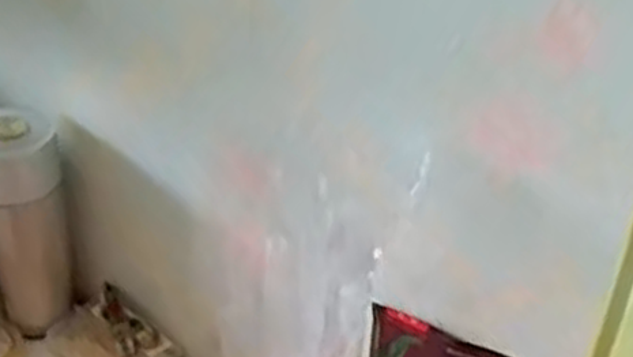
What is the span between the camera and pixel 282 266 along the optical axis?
0.555 m

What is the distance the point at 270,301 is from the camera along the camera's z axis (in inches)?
22.74

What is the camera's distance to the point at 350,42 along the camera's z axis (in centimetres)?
56.6

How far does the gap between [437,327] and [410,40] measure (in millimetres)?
184

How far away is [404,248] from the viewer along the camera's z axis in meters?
0.584

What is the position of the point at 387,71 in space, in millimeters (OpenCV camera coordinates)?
(38, -58, 553)

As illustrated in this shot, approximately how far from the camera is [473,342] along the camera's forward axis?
2.003 ft

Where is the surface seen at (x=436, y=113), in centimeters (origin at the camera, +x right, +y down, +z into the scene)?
(6.2, -3.3, 53.3)

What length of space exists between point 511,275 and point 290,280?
124 millimetres

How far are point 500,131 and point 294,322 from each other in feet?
0.532

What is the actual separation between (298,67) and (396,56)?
0.071 metres

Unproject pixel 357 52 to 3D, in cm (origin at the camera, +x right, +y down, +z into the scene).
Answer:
(2.2, -6.9, 56.4)

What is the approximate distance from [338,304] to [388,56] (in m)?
0.146

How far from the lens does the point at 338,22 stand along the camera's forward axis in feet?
1.870

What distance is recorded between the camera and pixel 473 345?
2.010 feet

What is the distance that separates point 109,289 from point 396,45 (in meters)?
0.387

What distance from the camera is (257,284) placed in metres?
0.572

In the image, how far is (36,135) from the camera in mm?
731
